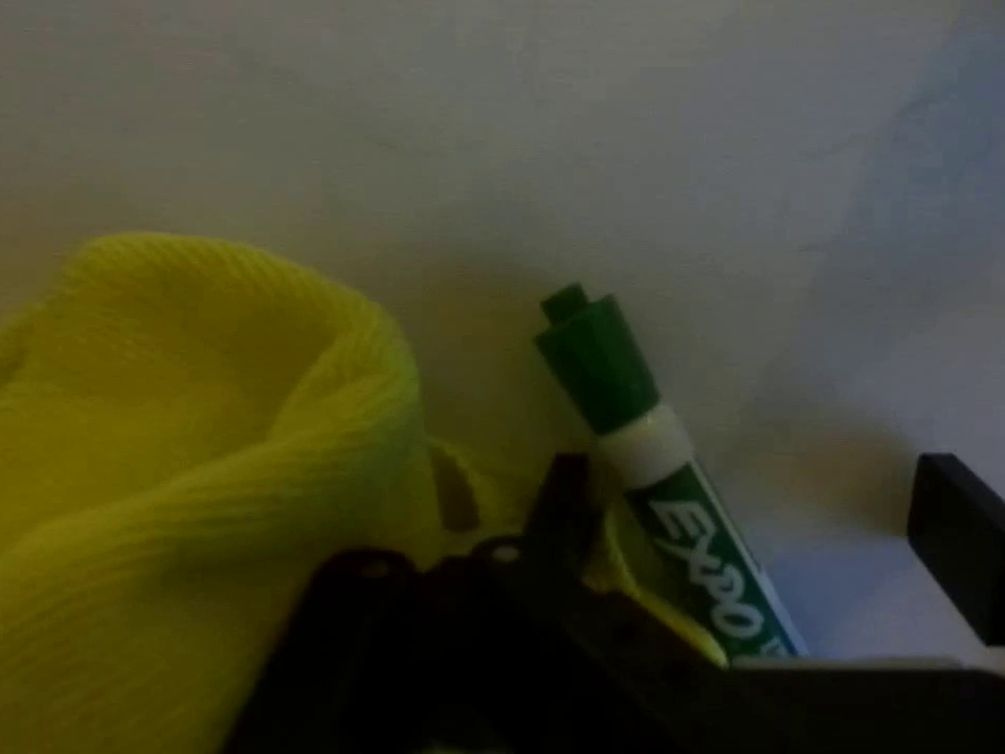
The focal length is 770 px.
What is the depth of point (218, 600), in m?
0.10
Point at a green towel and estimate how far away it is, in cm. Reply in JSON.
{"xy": [178, 451], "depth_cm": 12.4}
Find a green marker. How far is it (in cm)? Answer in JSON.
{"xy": [706, 545], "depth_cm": 14.7}
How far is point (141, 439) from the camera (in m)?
0.12
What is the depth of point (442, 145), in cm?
15.4
